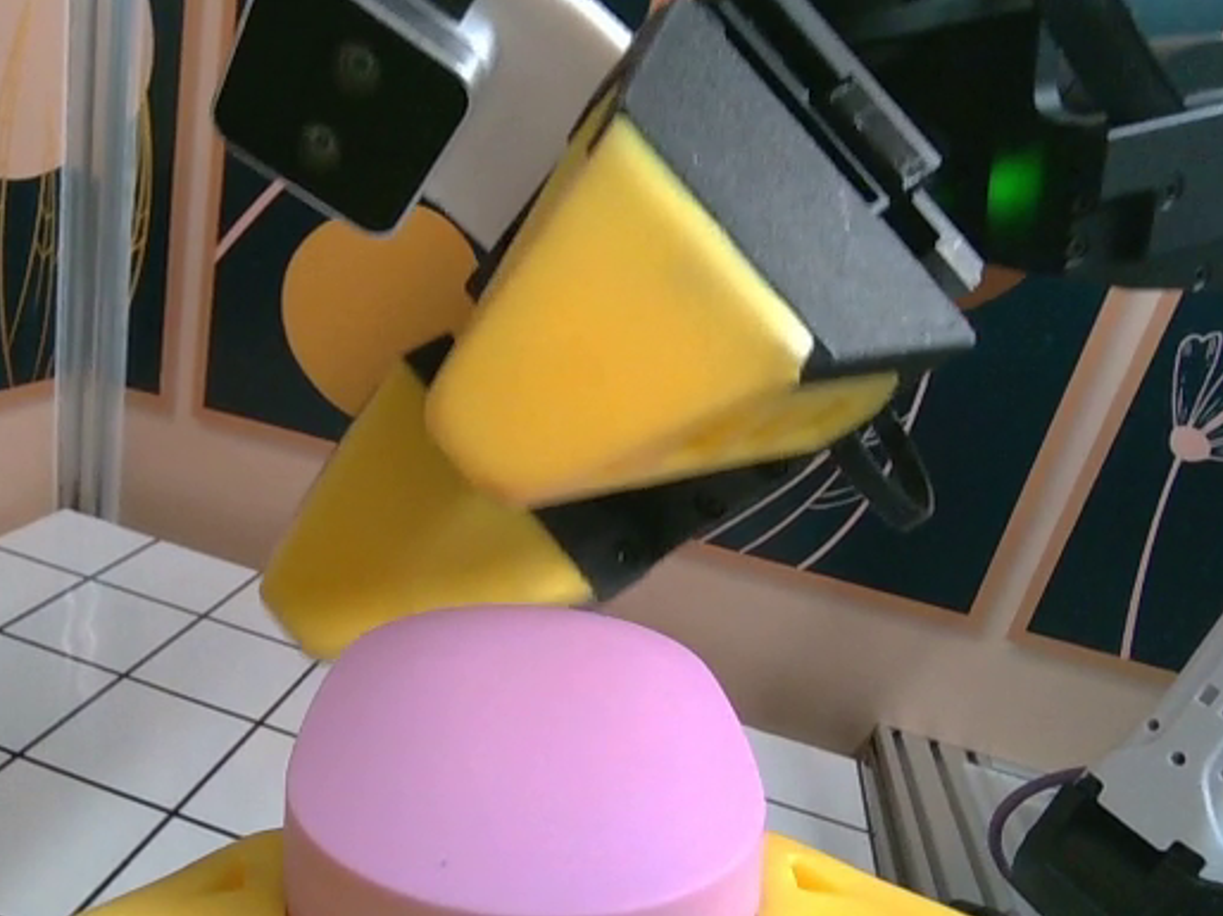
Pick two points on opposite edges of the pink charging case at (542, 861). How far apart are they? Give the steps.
Actual size ≈ 3.5 cm
Edge pixels: (284, 861), (760, 861)
Size in the image = 760 − 284 = 476 px
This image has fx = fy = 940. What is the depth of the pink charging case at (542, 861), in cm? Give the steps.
Depth = focal length × actual size ÷ size in the image = 940 × 3.5 ÷ 476 = 6.9 cm
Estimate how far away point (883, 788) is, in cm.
69.8
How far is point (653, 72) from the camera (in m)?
0.10
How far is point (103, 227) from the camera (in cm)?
77.4
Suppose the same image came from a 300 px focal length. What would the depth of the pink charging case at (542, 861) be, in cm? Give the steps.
Depth = focal length × actual size ÷ size in the image = 300 × 3.5 ÷ 476 = 2.2 cm
